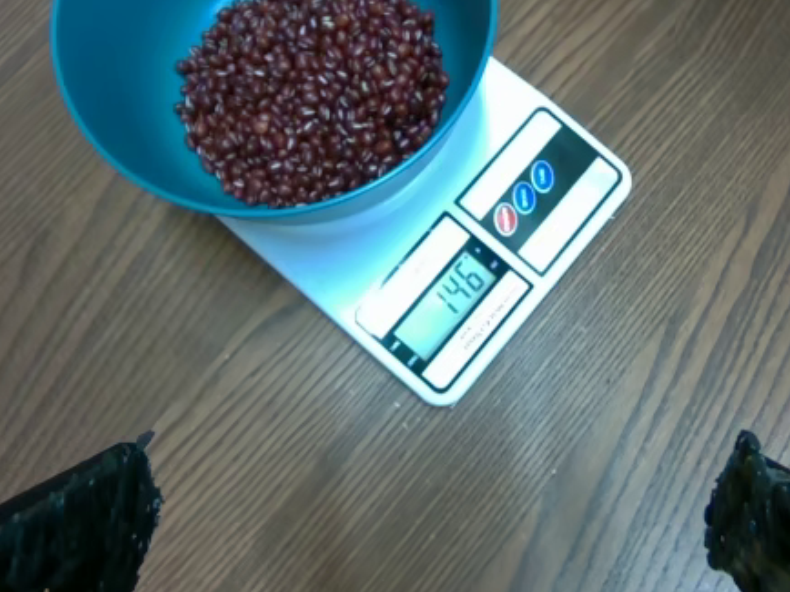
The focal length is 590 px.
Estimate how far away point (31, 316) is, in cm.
29.8
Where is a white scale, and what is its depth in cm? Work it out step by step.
Position in the image: (428, 270)
Endpoints: (333, 318), (534, 90)
Size in the image = √((534 - 333)² + (318 - 90)²) = 304 px
Physical size ≈ 15.0 cm
Distance = focal length × physical size / size in the image = 590 × 15.0 / 304 = 29.1 cm
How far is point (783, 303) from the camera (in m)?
0.293
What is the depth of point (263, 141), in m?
0.257
